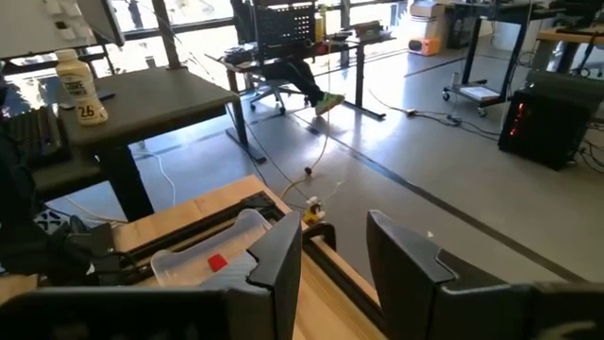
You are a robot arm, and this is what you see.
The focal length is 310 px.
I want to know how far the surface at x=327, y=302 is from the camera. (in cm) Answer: 50cm
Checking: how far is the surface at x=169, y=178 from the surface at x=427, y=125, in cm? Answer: 244cm
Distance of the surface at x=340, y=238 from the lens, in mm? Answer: 1826mm
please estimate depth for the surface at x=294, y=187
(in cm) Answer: 228cm
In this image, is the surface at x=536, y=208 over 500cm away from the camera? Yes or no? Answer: No
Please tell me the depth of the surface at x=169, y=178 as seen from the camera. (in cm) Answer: 245cm
